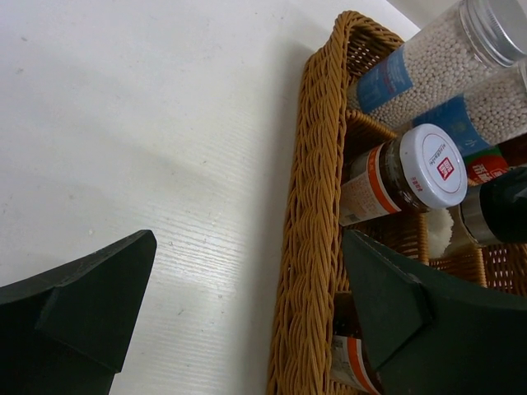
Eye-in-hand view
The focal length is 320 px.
Right now, the black lid at pixel x=504, y=195 is 7.6 in from the gripper tips.
The Euclidean distance from the gripper fingertips to the wicker tray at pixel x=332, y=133 is 4.9 in.
Depth-wise, along the approach, the silver lid at pixel x=496, y=22 lies in front of the fingers by 5.2 in.
Lining my fingers up with the silver lid at pixel x=496, y=22 takes a sideways move of 6.1 in to the right.
